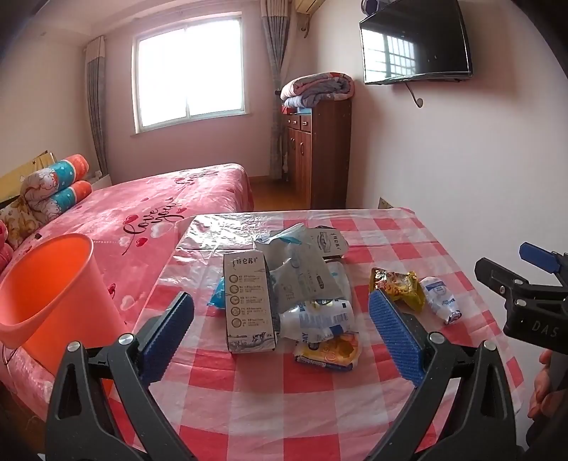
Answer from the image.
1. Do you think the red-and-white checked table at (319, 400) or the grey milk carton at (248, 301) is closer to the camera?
red-and-white checked table
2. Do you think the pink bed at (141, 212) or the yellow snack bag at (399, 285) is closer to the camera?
yellow snack bag
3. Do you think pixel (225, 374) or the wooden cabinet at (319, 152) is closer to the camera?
pixel (225, 374)
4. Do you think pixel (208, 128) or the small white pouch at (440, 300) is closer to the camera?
small white pouch at (440, 300)
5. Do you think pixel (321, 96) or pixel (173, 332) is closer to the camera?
pixel (173, 332)
